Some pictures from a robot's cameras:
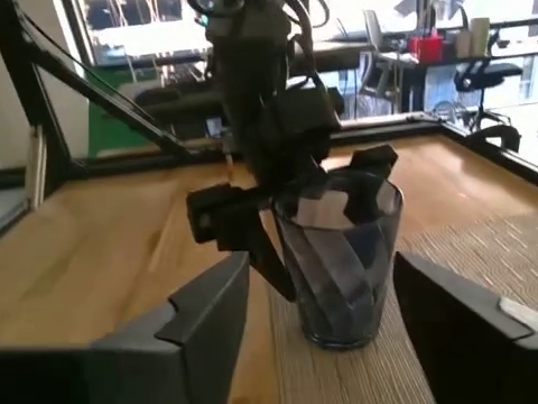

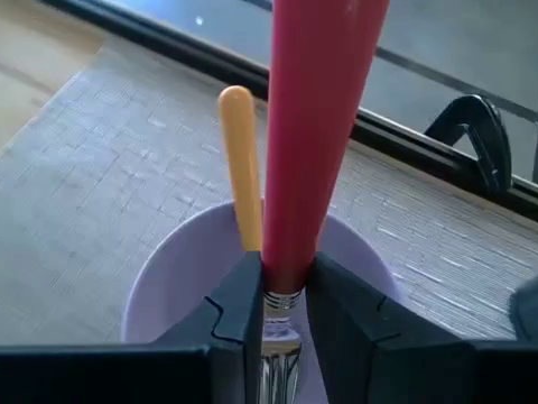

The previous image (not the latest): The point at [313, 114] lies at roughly twenty-seven centimetres from the camera.
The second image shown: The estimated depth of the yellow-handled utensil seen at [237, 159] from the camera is nineteen centimetres.
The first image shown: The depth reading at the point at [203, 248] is forty-three centimetres.
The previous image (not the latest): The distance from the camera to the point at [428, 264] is nine centimetres.
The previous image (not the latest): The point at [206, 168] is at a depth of sixty-eight centimetres.
